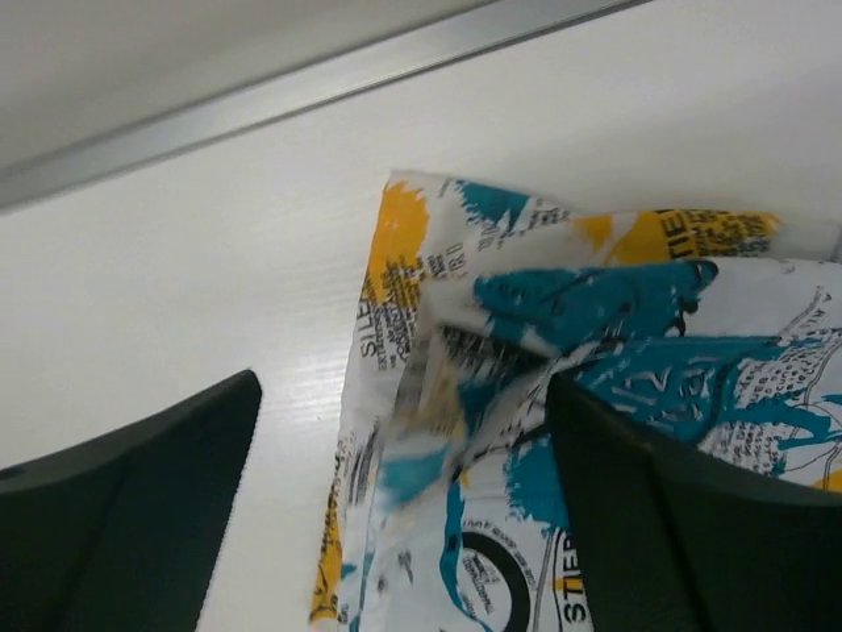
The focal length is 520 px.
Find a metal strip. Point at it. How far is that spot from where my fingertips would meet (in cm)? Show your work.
Where the fingertips would meet: at (399, 378), depth: about 14.9 cm
Metal strip: at (504, 23), depth: about 26.0 cm
Forward = object depth - fingertip depth = 26.0 - 14.9 = 11.1 cm
Right of the fingertips: about 4.9 cm
Down from the fingertips: about -16.9 cm
Distance = sqrt(forward^2 + right^2 + down^2) = sqrt(11.1^2 + 4.9^2 + (-16.9)^2) = 20.8 cm
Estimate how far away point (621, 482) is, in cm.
9.1
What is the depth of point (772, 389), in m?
0.21
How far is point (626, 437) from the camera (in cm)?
9.4
